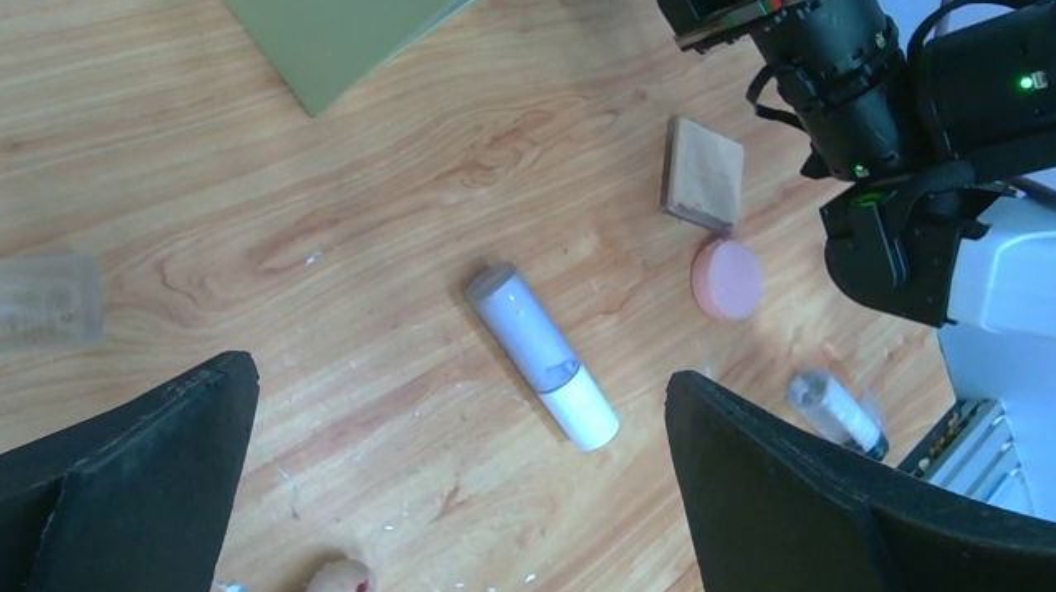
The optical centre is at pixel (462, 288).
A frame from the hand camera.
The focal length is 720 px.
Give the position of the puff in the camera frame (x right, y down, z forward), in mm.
180, -7, 485
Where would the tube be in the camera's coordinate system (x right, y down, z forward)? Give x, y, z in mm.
44, 38, 388
